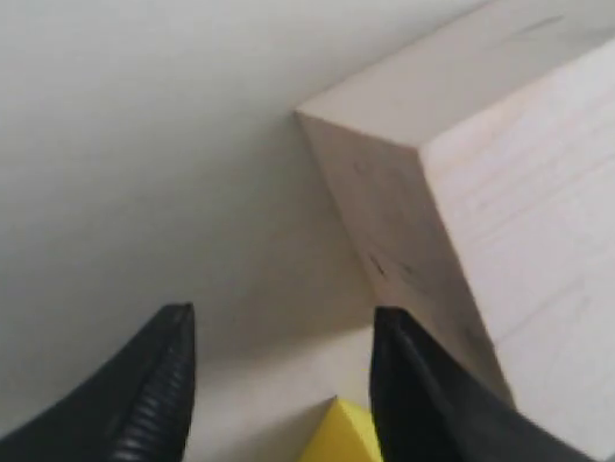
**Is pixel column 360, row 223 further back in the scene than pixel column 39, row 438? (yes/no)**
Yes

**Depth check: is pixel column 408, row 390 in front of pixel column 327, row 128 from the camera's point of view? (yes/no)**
Yes

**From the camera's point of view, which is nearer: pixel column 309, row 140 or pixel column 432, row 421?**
That's pixel column 432, row 421.

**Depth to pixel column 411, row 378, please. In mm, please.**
About 94mm.

